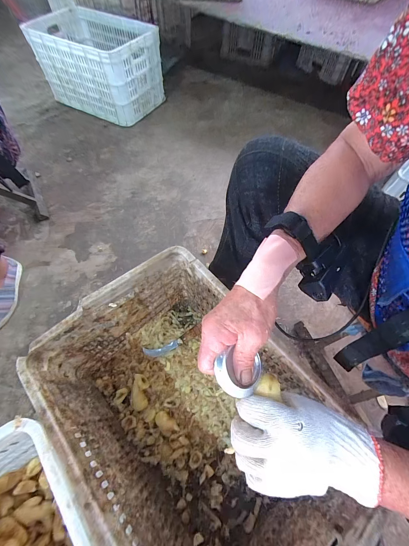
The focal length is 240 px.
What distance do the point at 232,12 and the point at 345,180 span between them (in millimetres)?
1440

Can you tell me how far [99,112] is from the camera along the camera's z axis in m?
1.23

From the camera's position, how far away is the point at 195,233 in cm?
88.0

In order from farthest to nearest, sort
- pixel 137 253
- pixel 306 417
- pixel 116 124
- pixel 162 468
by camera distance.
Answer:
pixel 116 124
pixel 137 253
pixel 162 468
pixel 306 417

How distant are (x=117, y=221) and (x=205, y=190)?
0.38m

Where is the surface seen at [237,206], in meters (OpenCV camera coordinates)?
(0.053, -0.108, 0.386)

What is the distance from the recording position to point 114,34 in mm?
1211

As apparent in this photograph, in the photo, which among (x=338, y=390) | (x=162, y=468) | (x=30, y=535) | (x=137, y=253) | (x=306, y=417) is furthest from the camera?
(x=137, y=253)

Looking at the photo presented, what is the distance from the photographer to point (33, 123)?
123.2 cm

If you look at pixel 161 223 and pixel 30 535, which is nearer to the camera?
pixel 30 535

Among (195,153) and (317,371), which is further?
(195,153)

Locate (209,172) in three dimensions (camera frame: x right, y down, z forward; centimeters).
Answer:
(2.4, -45.8, 108.6)

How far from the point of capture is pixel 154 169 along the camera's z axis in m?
1.07

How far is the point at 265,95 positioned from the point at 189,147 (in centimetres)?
74.6

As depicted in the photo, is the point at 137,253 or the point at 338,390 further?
the point at 137,253

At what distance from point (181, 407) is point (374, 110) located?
609 millimetres

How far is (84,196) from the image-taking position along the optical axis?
3.108ft

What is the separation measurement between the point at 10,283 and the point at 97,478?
2.108 ft

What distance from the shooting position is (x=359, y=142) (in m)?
0.27

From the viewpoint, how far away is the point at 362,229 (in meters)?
0.34

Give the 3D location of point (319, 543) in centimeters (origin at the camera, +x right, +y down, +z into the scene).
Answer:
(16.1, 37.9, 32.5)

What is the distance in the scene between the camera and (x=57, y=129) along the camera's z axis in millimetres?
1192

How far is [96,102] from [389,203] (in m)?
1.39
